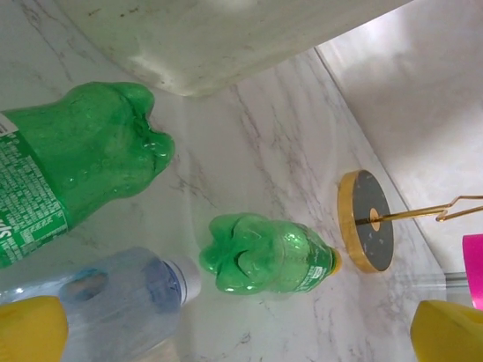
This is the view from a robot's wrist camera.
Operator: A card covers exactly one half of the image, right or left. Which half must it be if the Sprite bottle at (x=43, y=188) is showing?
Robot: right
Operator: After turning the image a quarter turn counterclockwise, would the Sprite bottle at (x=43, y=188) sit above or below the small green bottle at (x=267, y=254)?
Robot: below
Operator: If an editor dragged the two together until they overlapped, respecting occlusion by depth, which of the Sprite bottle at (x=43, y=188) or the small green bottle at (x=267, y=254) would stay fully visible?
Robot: the Sprite bottle
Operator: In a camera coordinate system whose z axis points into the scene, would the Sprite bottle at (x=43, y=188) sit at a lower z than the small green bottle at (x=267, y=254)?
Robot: yes
